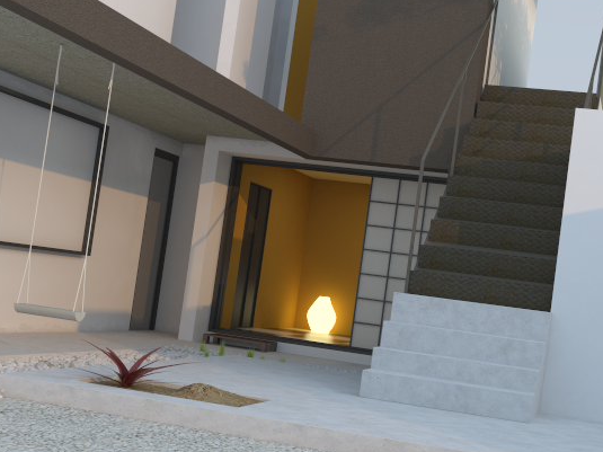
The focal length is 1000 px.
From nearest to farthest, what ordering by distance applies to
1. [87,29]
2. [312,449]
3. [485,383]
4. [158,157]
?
[312,449] → [87,29] → [485,383] → [158,157]

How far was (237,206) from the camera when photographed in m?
11.4

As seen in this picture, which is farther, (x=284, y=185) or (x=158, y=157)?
(x=284, y=185)

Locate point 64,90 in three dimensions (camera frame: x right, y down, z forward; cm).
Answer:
(-209, -120, 915)

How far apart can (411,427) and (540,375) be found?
163 centimetres

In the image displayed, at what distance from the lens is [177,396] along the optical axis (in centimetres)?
572

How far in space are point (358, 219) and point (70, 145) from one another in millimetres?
4899

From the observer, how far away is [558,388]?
701 cm

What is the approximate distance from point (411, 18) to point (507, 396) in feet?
15.5

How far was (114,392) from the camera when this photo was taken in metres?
5.47

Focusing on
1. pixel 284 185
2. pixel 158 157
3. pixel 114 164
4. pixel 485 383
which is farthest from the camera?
pixel 284 185

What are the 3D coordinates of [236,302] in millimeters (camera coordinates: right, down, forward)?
(-748, 891, 11684)

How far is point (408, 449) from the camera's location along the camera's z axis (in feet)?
16.1

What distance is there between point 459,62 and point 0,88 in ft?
13.7

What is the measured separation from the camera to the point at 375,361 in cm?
690

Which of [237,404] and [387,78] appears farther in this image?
[387,78]

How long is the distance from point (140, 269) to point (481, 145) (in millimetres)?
4256

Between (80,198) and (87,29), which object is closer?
(87,29)

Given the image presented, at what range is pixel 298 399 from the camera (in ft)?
20.1

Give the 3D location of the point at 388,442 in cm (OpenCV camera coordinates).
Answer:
(43, 108, 495)

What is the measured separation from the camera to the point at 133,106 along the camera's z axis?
9484mm

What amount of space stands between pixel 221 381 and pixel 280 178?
6.11 m

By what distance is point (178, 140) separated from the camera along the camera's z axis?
1157cm
